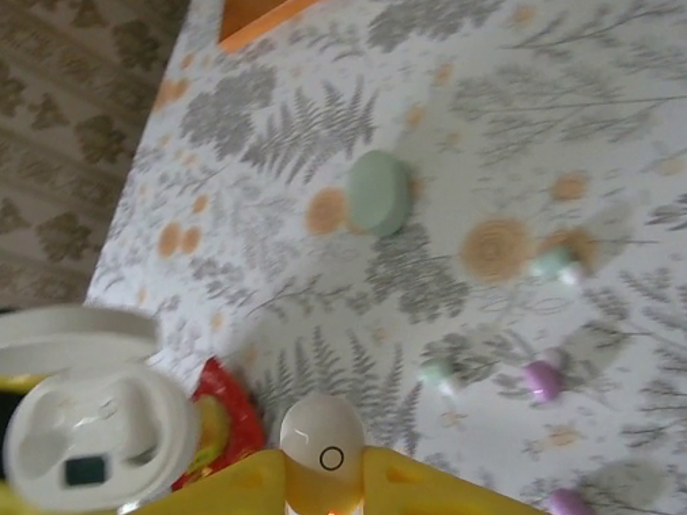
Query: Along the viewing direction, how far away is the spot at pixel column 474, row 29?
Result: 386 mm
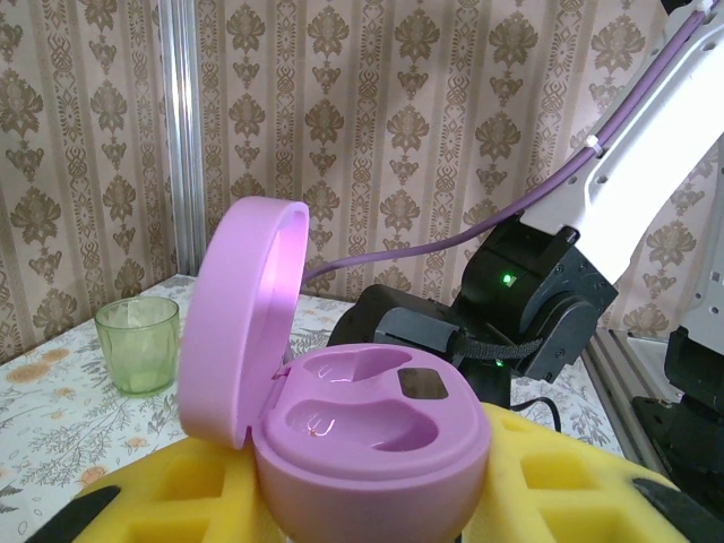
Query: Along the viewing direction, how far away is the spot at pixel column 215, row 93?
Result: 764 mm
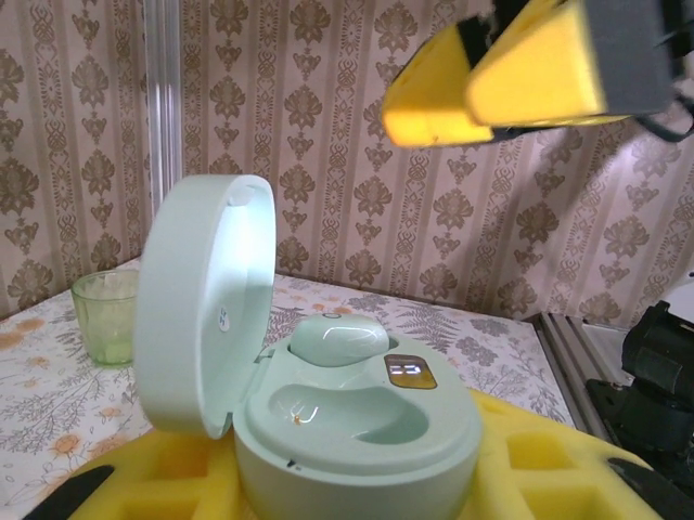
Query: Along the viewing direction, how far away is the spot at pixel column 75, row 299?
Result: 431 mm
